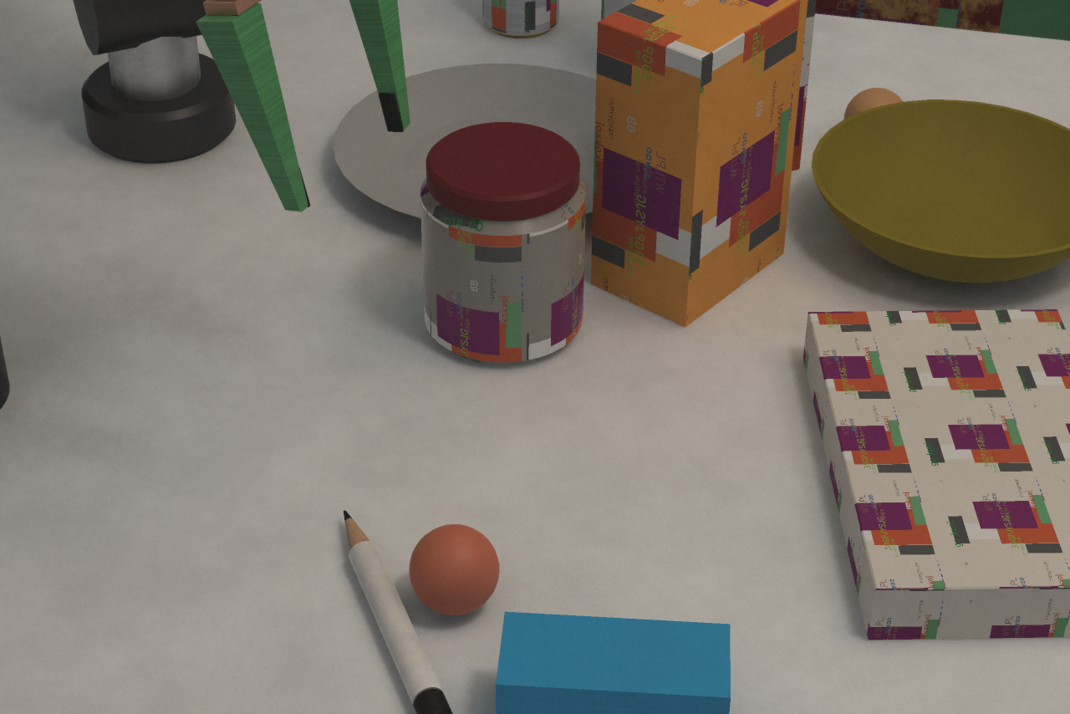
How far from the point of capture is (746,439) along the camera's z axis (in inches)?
38.84

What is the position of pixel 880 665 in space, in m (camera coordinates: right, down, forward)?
(0.152, 0.136, 0.858)

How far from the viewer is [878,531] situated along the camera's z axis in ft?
2.894

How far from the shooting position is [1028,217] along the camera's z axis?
45.22 inches

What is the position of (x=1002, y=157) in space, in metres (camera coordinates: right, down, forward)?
(0.281, -0.120, 1.173)

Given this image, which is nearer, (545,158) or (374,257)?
(545,158)

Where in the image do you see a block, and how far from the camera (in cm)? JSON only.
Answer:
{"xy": [612, 665], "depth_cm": 80.2}

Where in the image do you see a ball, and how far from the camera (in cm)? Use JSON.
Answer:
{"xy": [454, 569], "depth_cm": 85.6}

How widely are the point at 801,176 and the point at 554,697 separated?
19.57 inches

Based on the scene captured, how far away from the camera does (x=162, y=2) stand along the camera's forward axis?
1.153m

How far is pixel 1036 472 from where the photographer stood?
91.6 cm

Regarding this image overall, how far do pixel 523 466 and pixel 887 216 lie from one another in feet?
1.024

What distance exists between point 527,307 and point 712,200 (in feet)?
0.381

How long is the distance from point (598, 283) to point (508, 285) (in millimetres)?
106

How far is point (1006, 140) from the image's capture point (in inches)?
46.19

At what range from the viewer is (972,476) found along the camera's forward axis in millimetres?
914

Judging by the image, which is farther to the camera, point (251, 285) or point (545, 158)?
point (251, 285)

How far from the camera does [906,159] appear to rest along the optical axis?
1.177 m

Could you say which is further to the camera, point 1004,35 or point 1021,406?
point 1004,35
